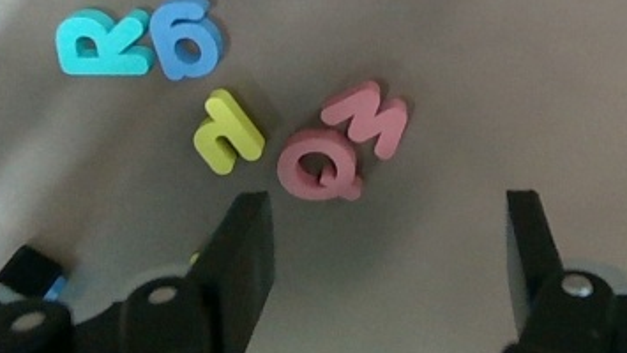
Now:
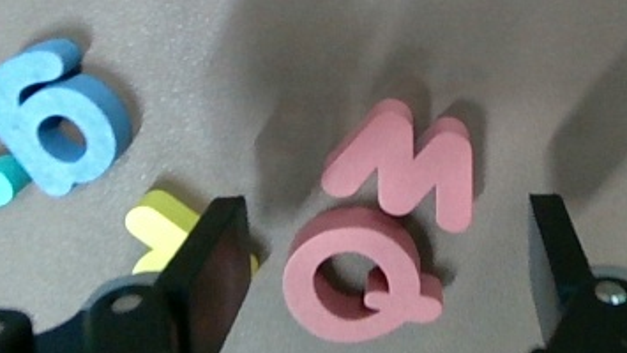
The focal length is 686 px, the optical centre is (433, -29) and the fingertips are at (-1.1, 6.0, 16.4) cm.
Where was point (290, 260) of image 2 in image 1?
[286, 149]
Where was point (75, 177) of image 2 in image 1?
[186, 72]
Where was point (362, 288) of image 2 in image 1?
[318, 172]
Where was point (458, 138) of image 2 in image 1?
[401, 112]
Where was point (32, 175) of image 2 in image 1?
[162, 64]
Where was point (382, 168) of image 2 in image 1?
[356, 116]
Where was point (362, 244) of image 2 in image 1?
[330, 151]
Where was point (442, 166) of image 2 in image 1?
[388, 124]
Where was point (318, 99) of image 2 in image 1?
[325, 57]
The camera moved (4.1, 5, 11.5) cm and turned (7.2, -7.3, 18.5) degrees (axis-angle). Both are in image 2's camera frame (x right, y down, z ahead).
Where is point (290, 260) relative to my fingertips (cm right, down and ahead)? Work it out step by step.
In image 1: (286, 149)
Lens distortion: small
With the camera's turn undone = (286, 149) rotated by (-7.2, 7.3, -18.5) degrees = (449, 265)
Disparity in x = 449 - 290 = 159 px
Pixels from centre = 449 - 433 = 16 px
Depth = (focal length * move right - pixels from centre * move ahead) / disparity = (686 * 4.1 - 16 * 11.5) / 159 = (2812.6 - 184) / 159 = 2628.6 / 159 = 16.5 cm
Right of the camera = (x - centre x) * depth / focal length = (290 - 433) * 16.5 / 686 = -3.4 cm
Down from the camera = (y - centre y) * depth / focal length = (260 - (-29)) * 16.5 / 686 = 7.0 cm
From the fingertips = (right, down, depth) - fingertips = (-3.4, 7.0, 16.5) - (-1.1, 6.0, 16.4) = (-2.3, 1.0, 0.1) cm
Between the fingers? maybe
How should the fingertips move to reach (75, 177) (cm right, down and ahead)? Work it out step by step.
In image 1: (186, 72)
Lens distortion: small
With the camera's turn undone = (186, 72) rotated by (-7.2, 7.3, -18.5) degrees = (331, 216)
Disparity in x = 331 - 75 = 256 px
Pixels from centre = 331 - 433 = -102 px
Depth = (focal length * move right - pixels from centre * move ahead) / disparity = (686 * 4.1 - (-102) * 11.5) / 256 = (2812.6 - (-1173)) / 256 = 3985.6 / 256 = 15.6 cm
Right of the camera = (x - centre x) * depth / focal length = (75 - 433) * 15.6 / 686 = -8.1 cm
Down from the camera = (y - centre y) * depth / focal length = (177 - (-29)) * 15.6 / 686 = 4.7 cm
From the fingertips = (right, down, depth) - fingertips = (-8.1, 4.7, 15.6) - (-1.1, 6.0, 16.4) = (-7.0, -1.3, -0.8) cm
Between the fingers? no
